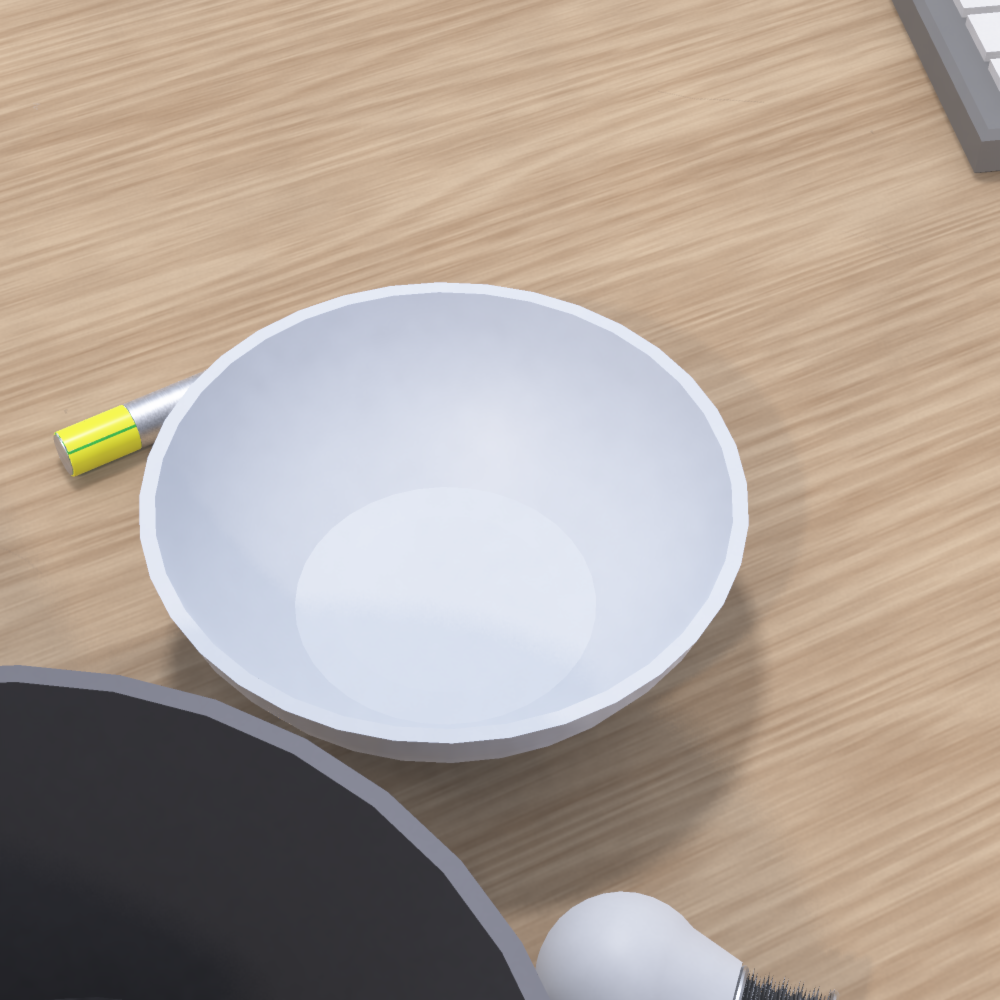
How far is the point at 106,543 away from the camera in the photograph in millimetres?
435

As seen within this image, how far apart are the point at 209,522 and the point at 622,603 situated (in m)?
0.085

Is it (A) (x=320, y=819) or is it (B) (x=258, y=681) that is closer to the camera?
(A) (x=320, y=819)

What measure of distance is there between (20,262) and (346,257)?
0.078 metres

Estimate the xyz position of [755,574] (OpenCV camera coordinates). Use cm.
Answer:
(5.4, 1.6, 43.2)

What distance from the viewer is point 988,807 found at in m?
0.395

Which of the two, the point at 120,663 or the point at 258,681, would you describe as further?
the point at 120,663

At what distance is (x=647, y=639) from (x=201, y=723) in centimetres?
13.0

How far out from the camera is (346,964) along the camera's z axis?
12.65 inches

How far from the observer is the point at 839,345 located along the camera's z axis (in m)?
0.478

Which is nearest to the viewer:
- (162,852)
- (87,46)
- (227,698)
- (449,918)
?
(449,918)

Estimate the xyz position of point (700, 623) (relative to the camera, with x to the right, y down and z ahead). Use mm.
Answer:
(37, 23, 375)

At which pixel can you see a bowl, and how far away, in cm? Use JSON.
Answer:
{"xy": [443, 519], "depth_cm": 43.6}

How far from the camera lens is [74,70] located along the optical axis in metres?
0.541

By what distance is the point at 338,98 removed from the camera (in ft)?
1.756

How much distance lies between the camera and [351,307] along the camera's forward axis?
0.429 meters

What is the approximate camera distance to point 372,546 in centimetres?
43.0

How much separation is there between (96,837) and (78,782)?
0.015m
